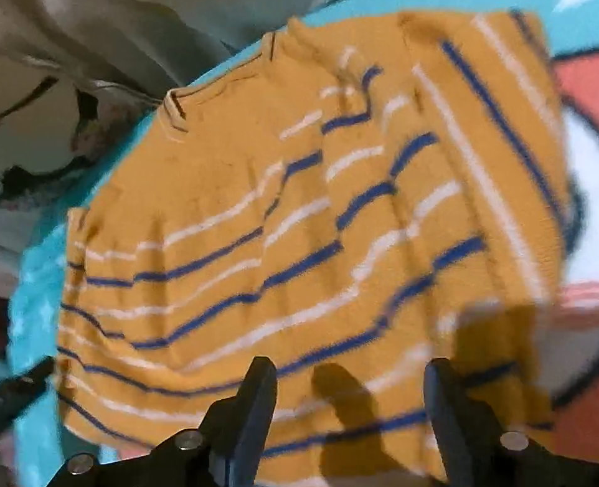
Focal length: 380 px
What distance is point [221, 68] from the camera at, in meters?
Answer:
Roughly 0.347 meters from the viewpoint.
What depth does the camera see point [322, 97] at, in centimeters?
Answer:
Looks like 21.3 centimeters.
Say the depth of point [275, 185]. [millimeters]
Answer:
I'd say 220 millimeters.
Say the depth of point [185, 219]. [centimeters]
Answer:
26.8 centimeters.
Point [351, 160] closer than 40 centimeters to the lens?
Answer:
Yes
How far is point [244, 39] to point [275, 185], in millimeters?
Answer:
Somewhere around 216 millimeters.
